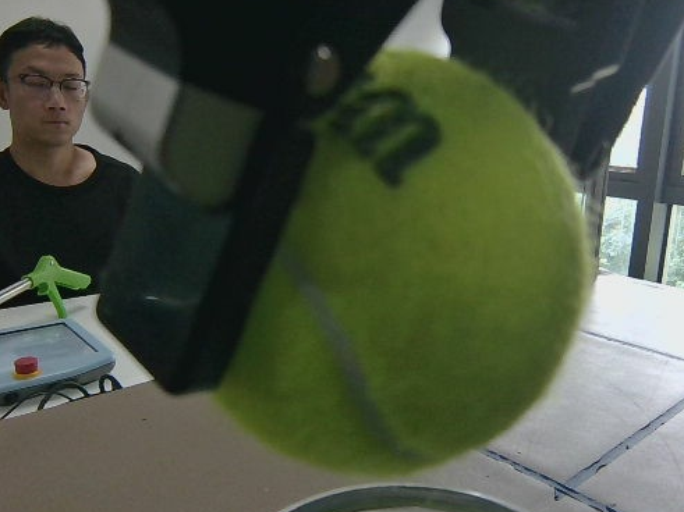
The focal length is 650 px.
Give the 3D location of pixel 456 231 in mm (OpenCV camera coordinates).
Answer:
(21, -5, 120)

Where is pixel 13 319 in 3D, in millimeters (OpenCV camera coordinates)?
(-563, 108, 1124)

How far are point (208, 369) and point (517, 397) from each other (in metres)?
0.062

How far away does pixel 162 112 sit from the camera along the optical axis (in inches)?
4.00

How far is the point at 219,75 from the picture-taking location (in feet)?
0.323

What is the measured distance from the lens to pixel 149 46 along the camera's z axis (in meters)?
0.101

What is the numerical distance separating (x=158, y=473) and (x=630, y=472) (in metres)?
0.404

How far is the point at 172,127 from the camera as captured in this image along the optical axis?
0.101 m

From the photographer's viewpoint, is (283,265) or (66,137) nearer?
(283,265)

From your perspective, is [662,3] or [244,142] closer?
[244,142]

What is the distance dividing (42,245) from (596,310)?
1.059m

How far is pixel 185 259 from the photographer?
115 mm

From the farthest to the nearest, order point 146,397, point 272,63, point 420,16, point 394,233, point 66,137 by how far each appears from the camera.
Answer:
point 66,137 → point 146,397 → point 420,16 → point 394,233 → point 272,63

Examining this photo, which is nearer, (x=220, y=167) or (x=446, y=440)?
(x=220, y=167)

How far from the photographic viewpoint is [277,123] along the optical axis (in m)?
0.103

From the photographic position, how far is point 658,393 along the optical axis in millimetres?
734

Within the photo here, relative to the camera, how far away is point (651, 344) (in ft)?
2.955

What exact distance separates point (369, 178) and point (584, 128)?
7.2 centimetres

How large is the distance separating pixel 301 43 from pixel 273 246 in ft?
0.114

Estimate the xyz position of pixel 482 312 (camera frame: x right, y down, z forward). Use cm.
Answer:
(2.7, 1.1, 12.3)

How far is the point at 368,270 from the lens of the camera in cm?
12.0

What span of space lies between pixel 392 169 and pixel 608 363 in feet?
2.595

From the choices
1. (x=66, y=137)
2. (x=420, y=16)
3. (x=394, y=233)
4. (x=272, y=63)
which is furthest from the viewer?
(x=66, y=137)
